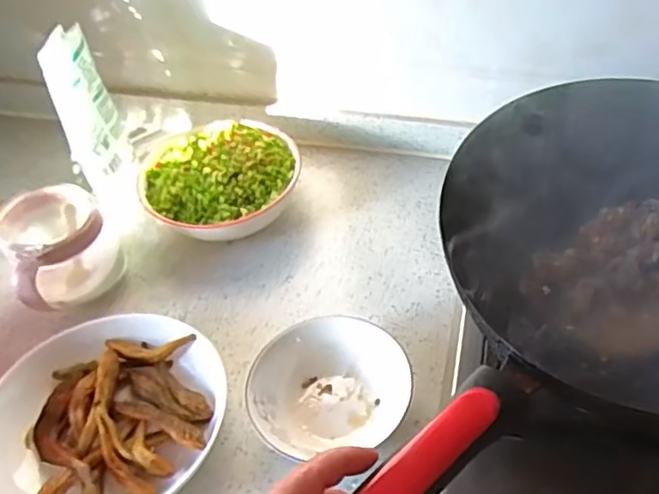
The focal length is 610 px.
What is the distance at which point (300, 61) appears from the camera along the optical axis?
73.1 cm

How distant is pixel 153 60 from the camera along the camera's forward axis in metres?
0.809

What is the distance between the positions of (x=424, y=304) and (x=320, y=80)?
1.001 feet

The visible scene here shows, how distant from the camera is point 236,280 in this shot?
668mm

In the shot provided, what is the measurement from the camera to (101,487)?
0.521 meters

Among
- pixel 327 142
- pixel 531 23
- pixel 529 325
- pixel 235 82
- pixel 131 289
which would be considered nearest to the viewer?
pixel 529 325

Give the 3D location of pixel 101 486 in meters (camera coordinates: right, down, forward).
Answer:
(-0.182, 0.195, 0.521)

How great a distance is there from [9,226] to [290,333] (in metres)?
0.293

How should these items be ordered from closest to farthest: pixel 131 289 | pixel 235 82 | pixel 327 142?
pixel 131 289
pixel 327 142
pixel 235 82

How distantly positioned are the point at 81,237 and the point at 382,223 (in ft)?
0.997

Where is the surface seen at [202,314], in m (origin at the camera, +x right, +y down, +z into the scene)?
(-0.125, 0.068, 0.639)

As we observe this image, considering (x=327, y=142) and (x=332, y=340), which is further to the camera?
(x=327, y=142)

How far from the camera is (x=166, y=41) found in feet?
2.589

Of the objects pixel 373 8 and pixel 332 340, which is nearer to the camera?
pixel 332 340

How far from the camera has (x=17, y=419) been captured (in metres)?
0.556

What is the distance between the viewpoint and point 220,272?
68.2 centimetres

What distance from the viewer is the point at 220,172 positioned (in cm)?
67.1

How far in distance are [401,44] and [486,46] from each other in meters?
0.093

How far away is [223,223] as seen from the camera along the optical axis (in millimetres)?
659

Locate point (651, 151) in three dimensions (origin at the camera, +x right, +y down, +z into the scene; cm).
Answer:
(31.0, -9.3, 55.4)

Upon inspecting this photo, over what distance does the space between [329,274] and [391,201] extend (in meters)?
0.129

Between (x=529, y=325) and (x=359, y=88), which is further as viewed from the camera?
(x=359, y=88)

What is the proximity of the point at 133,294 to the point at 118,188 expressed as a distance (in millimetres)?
142
